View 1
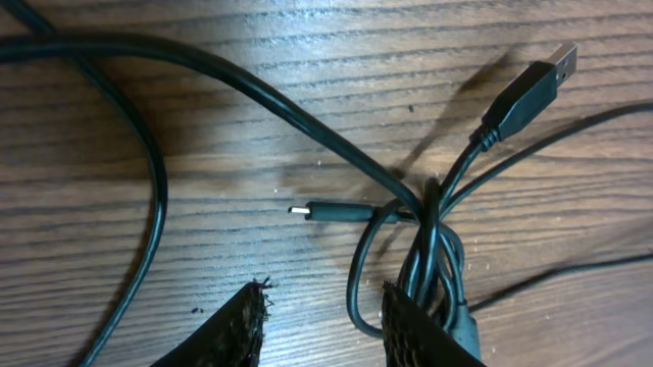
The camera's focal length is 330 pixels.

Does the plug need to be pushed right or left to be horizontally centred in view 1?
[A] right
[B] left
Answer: B
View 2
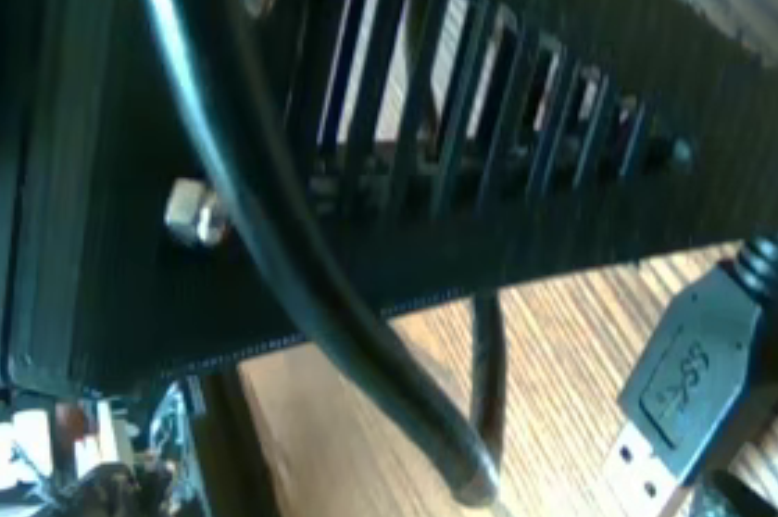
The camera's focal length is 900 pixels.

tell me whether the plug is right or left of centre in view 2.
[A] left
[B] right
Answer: B
